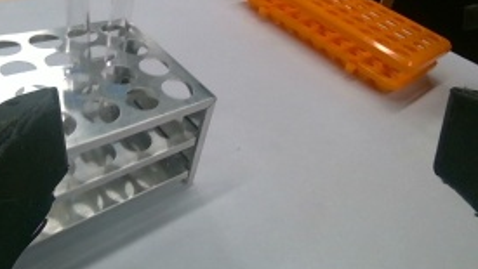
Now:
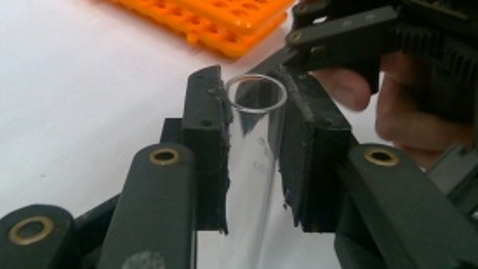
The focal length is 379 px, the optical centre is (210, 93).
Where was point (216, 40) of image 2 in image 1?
[374, 72]
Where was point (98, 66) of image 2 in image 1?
[269, 74]
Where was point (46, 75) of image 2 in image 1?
[230, 72]
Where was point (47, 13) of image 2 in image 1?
[225, 23]
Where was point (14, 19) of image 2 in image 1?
[201, 23]
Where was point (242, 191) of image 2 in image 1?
out of view
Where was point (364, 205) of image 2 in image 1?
on the gripper
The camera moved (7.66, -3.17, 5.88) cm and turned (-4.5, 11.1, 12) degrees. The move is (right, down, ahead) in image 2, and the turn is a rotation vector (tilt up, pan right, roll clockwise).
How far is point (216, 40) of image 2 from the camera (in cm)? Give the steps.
In image 1: (374, 72)
Lens distortion: small
Without the rotation = (374, 72) rotated by (4.5, -11.1, -12) degrees = (284, 20)
Disparity in x = 284 - 216 = 68 px
Pixels from centre = 284 - 210 = 74 px
Depth = (focal length · move right - pixels from centre · move ahead) / disparity = (379 · 7.66 - 74 · 5.88) / 68 = (2903.14 - 435.12) / 68 = 2468.02 / 68 = 36.3 cm
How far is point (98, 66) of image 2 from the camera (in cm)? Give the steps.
In image 1: (269, 74)
Lens distortion: small
Without the rotation = (269, 74) rotated by (4.5, -11.1, -12) degrees = (187, 40)
Disparity in x = 187 - 98 = 89 px
Pixels from centre = 187 - 210 = -23 px
Depth = (focal length · move right - pixels from centre · move ahead) / disparity = (379 · 7.66 - (-23) · 5.88) / 89 = (2903.14 - (-135.24)) / 89 = 3038.38 / 89 = 34.1 cm
